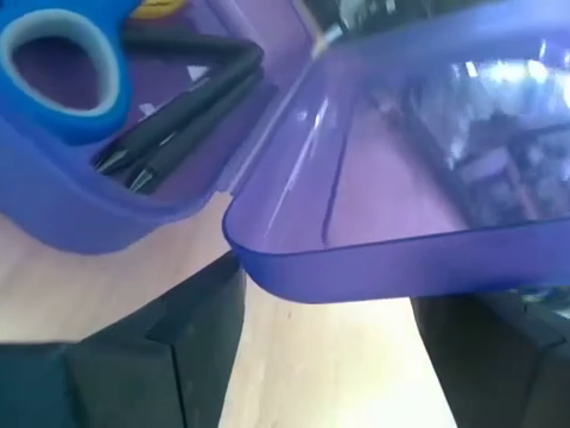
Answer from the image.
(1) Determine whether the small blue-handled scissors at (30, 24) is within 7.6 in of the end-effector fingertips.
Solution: Yes.
